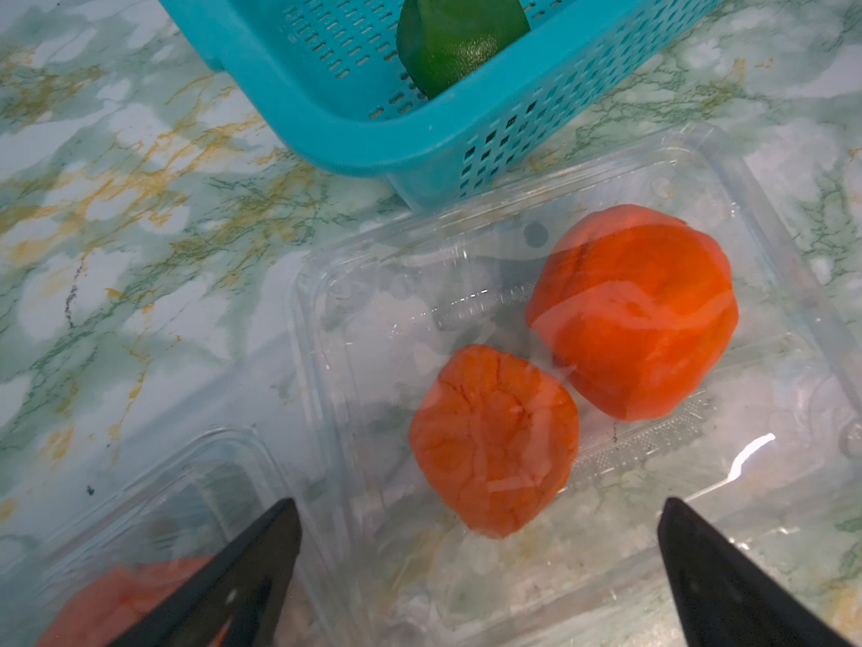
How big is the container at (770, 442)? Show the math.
Physical size ≈ 26.2 cm
Opposite edges: (332, 482), (833, 311)
Size in pixels = √((833 − 332)² + (482 − 311)²) = 529 px
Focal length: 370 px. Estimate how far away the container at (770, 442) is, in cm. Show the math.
Depth = focal length × physical size ÷ size in pixels = 370 × 26.2 ÷ 529 = 18.3 cm
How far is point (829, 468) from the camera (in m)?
0.17
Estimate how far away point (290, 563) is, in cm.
9.5
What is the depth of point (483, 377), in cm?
14.0
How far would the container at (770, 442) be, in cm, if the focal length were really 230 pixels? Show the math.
Depth = focal length × physical size ÷ size in pixels = 230 × 26.2 ÷ 529 = 11.4 cm
